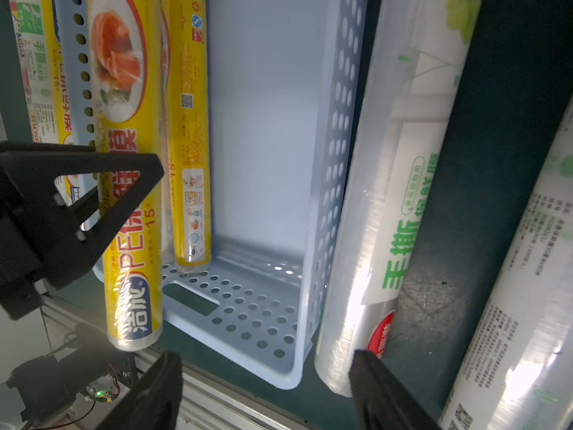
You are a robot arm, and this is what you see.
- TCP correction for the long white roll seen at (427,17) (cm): right by 8.0 and up by 11.3
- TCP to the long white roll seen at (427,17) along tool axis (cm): 10.0
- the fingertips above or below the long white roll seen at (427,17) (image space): below
